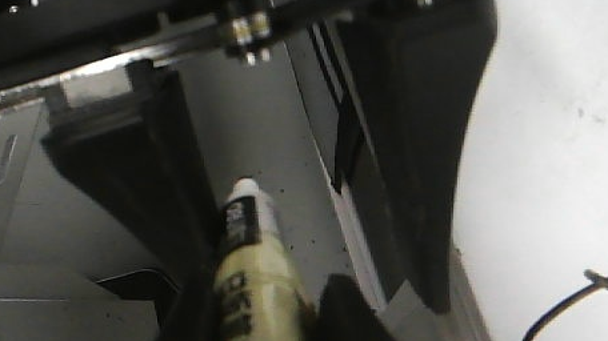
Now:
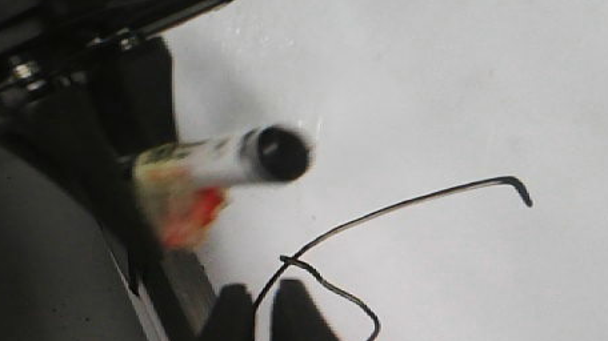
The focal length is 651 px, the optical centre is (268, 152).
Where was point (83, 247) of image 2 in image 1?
[284, 122]
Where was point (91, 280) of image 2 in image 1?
[289, 156]
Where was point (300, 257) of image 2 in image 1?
out of view
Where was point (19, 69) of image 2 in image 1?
moved
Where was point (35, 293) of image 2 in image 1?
[235, 160]
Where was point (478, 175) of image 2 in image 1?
out of view
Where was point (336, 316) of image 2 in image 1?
out of view
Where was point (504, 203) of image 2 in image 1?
out of view
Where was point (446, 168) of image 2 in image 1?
out of view
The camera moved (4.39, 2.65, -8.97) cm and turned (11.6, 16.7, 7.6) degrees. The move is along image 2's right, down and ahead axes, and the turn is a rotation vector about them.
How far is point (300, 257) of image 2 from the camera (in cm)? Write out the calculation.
Match in image 1: out of view, so can't triangulate
Depth: about 32.8 cm
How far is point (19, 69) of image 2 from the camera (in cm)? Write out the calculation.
Match in image 1: it moved, so can't triangulate
Depth: about 19.9 cm
